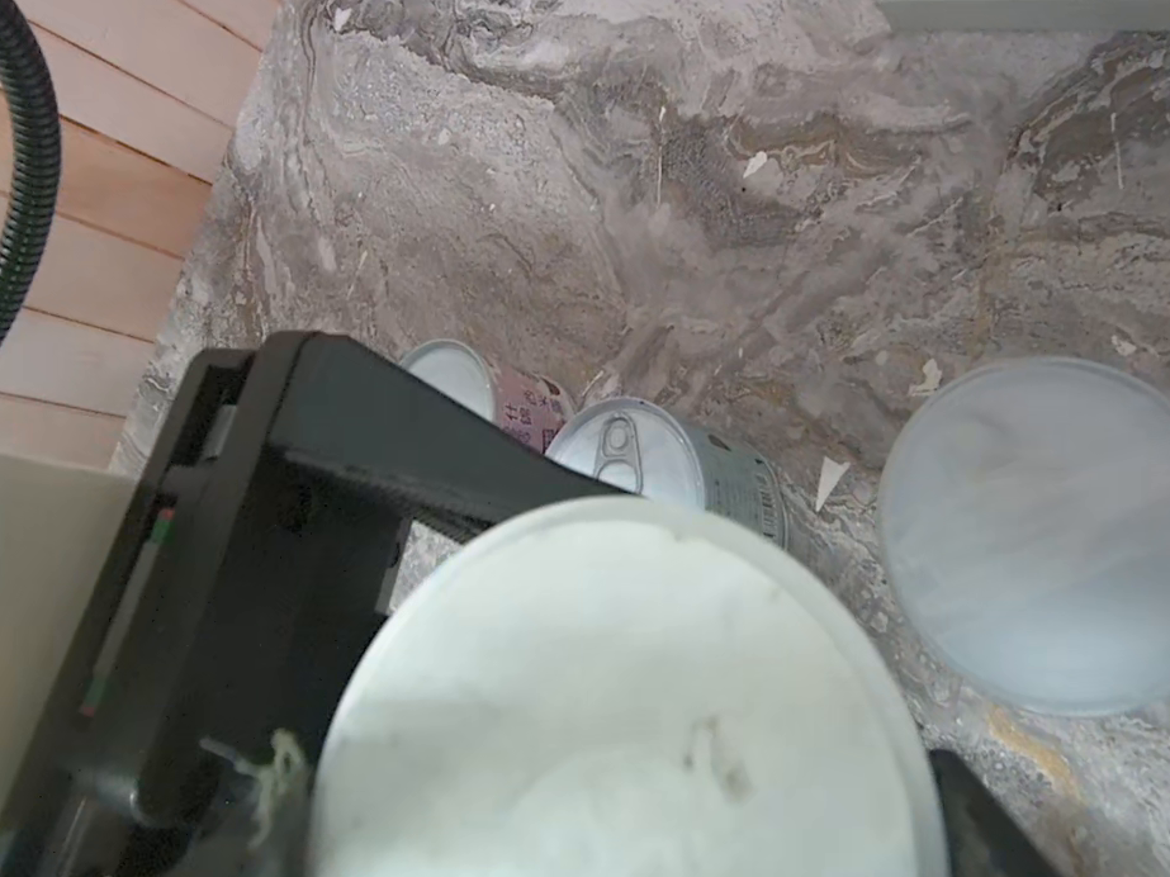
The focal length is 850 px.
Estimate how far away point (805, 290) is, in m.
0.340
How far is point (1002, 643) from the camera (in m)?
0.191
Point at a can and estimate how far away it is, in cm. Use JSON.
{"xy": [624, 440], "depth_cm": 30.0}
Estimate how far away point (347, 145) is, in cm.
57.1
